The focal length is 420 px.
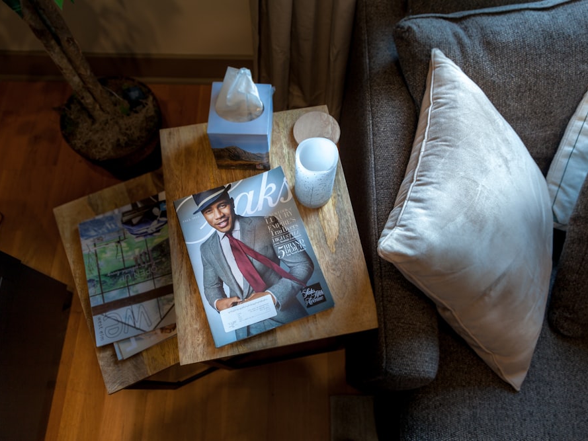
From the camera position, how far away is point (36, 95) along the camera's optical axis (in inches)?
64.3

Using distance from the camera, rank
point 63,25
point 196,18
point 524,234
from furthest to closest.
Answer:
point 196,18
point 63,25
point 524,234

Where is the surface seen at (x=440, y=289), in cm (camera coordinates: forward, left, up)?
(76, -27, -13)

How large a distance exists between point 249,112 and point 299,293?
360 mm

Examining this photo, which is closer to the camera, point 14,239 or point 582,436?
point 582,436

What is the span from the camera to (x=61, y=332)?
1.32 meters

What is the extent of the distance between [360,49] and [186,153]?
50cm

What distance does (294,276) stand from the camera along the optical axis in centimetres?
82

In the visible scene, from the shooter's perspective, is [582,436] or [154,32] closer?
[582,436]

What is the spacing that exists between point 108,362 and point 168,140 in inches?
21.7

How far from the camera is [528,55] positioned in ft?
2.95

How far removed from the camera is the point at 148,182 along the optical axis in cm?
123

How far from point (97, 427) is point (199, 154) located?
0.91 m

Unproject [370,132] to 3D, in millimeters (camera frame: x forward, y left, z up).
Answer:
(936, -172, 197)

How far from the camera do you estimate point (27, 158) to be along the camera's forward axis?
5.08ft

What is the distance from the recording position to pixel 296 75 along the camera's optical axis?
1378mm

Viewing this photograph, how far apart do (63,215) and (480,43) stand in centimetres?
112

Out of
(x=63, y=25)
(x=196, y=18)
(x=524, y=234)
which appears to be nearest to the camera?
(x=524, y=234)

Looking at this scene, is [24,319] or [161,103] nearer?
[24,319]

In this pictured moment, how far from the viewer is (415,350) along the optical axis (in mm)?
788

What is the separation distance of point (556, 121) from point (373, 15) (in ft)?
1.63

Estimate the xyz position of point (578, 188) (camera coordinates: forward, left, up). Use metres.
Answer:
(0.94, -0.64, 0.07)

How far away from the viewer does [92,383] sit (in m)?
1.30
